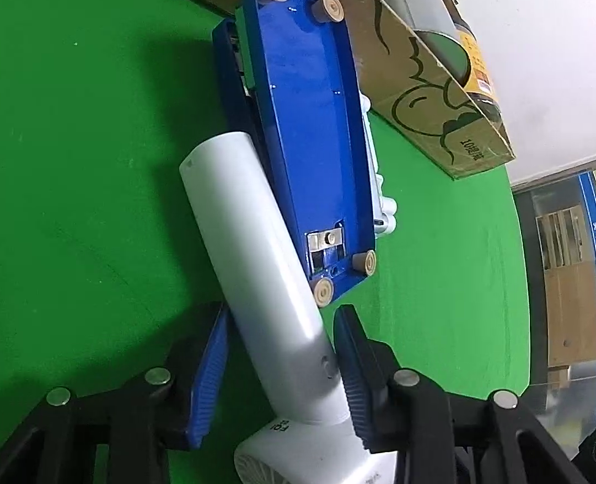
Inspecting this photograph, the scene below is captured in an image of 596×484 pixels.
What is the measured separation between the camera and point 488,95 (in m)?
0.235

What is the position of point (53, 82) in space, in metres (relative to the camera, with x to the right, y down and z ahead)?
(-0.094, -0.060, 0.095)

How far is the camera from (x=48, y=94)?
94 mm

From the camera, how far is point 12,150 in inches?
3.28

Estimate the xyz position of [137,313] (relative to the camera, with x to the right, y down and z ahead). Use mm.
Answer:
(-57, 26, 109)

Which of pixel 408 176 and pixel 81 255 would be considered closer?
pixel 81 255

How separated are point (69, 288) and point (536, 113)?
1.894 m

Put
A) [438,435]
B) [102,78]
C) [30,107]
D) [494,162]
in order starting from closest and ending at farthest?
1. [438,435]
2. [30,107]
3. [102,78]
4. [494,162]

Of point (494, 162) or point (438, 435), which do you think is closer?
point (438, 435)

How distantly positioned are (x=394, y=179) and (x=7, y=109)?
25.3 cm

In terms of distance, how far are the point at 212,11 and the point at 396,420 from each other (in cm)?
20.0

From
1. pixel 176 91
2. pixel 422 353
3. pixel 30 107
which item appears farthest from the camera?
pixel 422 353

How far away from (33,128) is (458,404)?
15.8 cm

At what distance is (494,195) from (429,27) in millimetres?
451

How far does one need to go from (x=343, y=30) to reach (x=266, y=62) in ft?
0.181

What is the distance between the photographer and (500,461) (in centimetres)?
5.0

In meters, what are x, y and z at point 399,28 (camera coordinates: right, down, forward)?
(0.058, -0.117, 0.155)

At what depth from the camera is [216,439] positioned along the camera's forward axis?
0.119 meters

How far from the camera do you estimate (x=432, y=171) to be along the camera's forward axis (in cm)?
32.3

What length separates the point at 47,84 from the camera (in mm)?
93

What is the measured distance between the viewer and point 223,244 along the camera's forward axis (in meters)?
0.108

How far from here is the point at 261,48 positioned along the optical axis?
4.12 inches

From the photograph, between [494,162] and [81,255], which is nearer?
[81,255]
